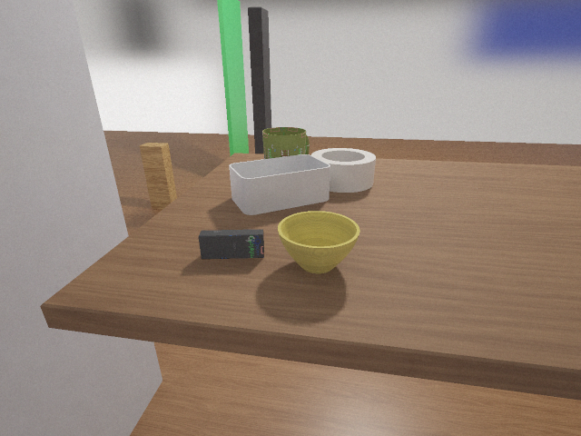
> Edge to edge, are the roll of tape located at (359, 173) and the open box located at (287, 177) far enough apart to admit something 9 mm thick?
Nope.
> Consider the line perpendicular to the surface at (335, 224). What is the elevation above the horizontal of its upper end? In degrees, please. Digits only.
21
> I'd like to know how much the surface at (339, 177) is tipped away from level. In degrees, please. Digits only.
90
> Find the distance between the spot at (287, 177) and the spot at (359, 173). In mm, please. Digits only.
137
